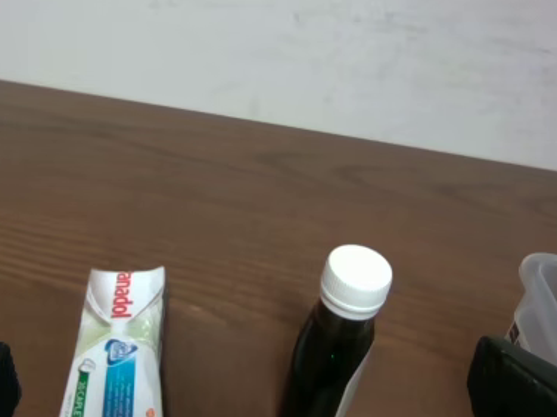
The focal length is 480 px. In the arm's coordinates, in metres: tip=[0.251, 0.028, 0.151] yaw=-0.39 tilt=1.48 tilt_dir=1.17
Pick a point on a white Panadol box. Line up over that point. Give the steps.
White Panadol box: pixel (112, 407)
Where the gripper would land: below the image
Error right in the image ≈ -0.041 m
Error up in the image ≈ 0.081 m
Image right, in the arm's axes = (cos(yaw), sin(yaw)) = (cos(-0.39), sin(-0.39)) = (0.925, -0.380)
Image up, in the arm's axes = (-sin(yaw), cos(yaw)) = (0.380, 0.925)
Move = error right · image right + error up · image up = -0.041 · (0.925, -0.380) + 0.081 · (0.380, 0.925) = (-0.007, 0.091) m
Target = tip + move = (0.251, 0.028) + (-0.007, 0.091) = (0.244, 0.119) m
Length of the move = √((-0.007)² + 0.091²) = 0.091 m
Already lined up (within 0.02 m)? 0.091 ≥ 0.02, so no
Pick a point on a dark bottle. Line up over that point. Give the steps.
Dark bottle: pixel (335, 341)
Where the gripper would land: below the image
Error right in the image ≈ 0.060 m
Error up in the image ≈ 0.089 m
Image right, in the arm's axes = (cos(yaw), sin(yaw)) = (cos(-0.39), sin(-0.39)) = (0.925, -0.380)
Image up, in the arm's axes = (-sin(yaw), cos(yaw)) = (0.380, 0.925)
Move = error right · image right + error up · image up = 0.060 · (0.925, -0.380) + 0.089 · (0.380, 0.925) = (0.089, 0.060) m
Target = tip + move = (0.251, 0.028) + (0.089, 0.060) = (0.340, 0.088) m
Length of the move = √(0.089² + 0.060²) = 0.107 m
Already lined up (within 0.02 m)? 0.107 ≥ 0.02, so no
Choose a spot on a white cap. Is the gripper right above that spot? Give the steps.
White cap: pixel (357, 271)
Where the gripper would land: below the image
Error right in the image ≈ 0.063 m
Error up in the image ≈ 0.101 m
Image right, in the arm's axes = (cos(yaw), sin(yaw)) = (cos(-0.39), sin(-0.39)) = (0.925, -0.380)
Image up, in the arm's axes = (-sin(yaw), cos(yaw)) = (0.380, 0.925)
Move = error right · image right + error up · image up = 0.063 · (0.925, -0.380) + 0.101 · (0.380, 0.925) = (0.097, 0.069) m
Target = tip + move = (0.251, 0.028) + (0.097, 0.069) = (0.348, 0.097) m
Length of the move = √(0.097² + 0.069²) = 0.119 m
Lined up (within 0.02 m)? 0.119 ≥ 0.02, so no
